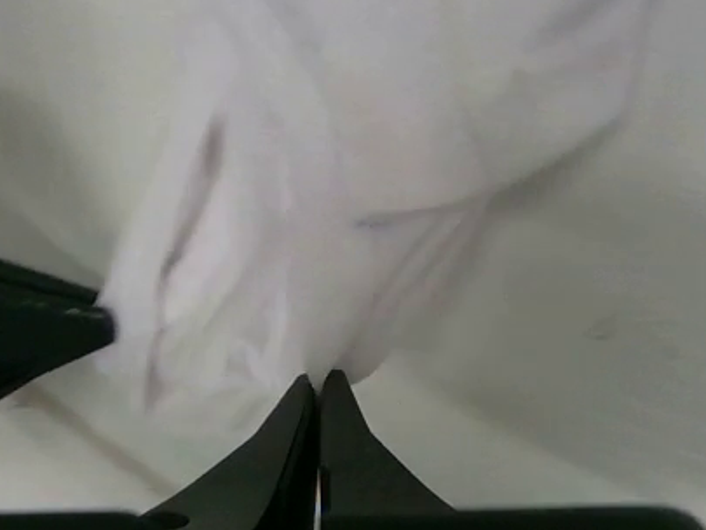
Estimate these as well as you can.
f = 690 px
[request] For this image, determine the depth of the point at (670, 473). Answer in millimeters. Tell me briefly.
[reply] Around 149 mm.
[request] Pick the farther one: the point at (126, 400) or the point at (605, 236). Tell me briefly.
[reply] I think the point at (126, 400).
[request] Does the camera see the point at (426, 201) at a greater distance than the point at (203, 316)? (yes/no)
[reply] no
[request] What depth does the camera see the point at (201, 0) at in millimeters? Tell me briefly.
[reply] 199 mm from the camera.
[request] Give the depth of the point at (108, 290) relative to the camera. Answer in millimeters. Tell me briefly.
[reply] Looks like 231 mm.
